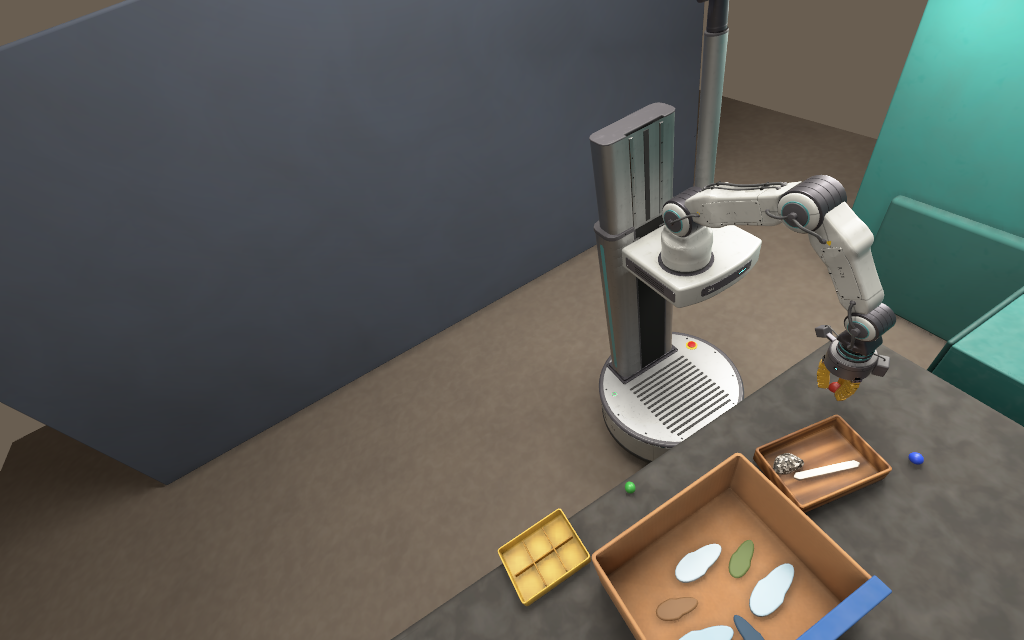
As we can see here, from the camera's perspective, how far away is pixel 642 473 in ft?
3.673

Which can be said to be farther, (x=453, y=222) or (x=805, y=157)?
(x=805, y=157)

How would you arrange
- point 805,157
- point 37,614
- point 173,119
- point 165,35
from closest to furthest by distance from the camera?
point 165,35 < point 173,119 < point 37,614 < point 805,157

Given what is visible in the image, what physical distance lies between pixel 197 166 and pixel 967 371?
2.572m

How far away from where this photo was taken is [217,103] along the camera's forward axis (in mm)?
1591

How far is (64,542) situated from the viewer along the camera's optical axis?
234.4 cm

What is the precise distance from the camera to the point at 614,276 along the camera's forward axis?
1471 millimetres

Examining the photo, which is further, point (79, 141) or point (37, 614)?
point (37, 614)

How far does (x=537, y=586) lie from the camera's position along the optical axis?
1.004 metres

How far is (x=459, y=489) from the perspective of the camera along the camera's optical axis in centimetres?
200.9

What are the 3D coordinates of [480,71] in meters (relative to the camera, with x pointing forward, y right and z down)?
(1.951, -0.139, -1.098)

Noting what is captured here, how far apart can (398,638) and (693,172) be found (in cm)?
298.5

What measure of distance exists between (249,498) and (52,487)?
57.55 inches

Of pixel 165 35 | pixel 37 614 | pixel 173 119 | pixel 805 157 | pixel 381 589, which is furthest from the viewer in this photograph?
pixel 805 157

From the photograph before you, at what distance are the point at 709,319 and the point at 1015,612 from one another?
1605 millimetres

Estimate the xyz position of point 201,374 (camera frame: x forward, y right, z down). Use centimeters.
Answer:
(215.3, -151.4, 26.6)

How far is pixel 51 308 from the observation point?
171.2 centimetres

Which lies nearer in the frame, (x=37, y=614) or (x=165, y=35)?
(x=165, y=35)

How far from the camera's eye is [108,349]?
1.892 m

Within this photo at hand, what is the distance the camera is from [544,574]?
101.6 cm

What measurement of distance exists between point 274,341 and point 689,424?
1981 mm

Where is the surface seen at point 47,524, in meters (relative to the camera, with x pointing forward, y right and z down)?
(2.454, -2.582, 1.137)

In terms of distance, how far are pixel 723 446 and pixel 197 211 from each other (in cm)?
203.8
